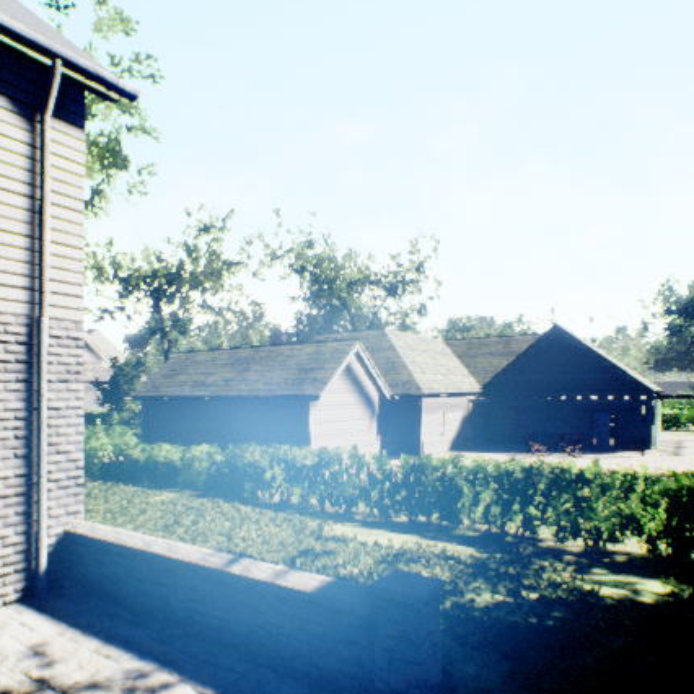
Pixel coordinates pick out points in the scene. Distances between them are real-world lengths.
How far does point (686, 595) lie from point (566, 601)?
263cm

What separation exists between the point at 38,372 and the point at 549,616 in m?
7.40

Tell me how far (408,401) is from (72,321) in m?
22.8

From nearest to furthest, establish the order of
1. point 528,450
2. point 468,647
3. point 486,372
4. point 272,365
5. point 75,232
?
1. point 468,647
2. point 75,232
3. point 272,365
4. point 528,450
5. point 486,372

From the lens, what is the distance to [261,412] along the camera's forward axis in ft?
68.4

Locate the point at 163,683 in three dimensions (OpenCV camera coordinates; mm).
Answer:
(-1601, 2949, 4328)

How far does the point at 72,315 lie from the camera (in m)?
6.98

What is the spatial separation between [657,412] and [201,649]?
129ft

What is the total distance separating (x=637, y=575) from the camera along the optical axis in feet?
31.5

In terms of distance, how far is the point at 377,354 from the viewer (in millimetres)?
32802

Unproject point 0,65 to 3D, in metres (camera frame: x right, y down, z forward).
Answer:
(-4.22, -3.39, 6.49)

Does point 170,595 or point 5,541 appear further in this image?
point 5,541

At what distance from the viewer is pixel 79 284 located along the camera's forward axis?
23.3 ft

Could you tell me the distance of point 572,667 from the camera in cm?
490

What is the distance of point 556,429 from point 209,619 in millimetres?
32173

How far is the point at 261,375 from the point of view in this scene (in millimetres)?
22010

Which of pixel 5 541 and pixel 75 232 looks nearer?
pixel 5 541

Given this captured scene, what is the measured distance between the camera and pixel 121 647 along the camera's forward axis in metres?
4.96

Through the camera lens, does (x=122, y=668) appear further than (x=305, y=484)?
No

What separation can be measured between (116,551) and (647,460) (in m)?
27.3

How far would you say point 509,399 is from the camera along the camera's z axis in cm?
3224

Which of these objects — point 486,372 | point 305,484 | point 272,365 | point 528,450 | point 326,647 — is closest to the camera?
point 326,647

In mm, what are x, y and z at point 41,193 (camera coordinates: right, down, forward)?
(-3888, -1926, 6682)
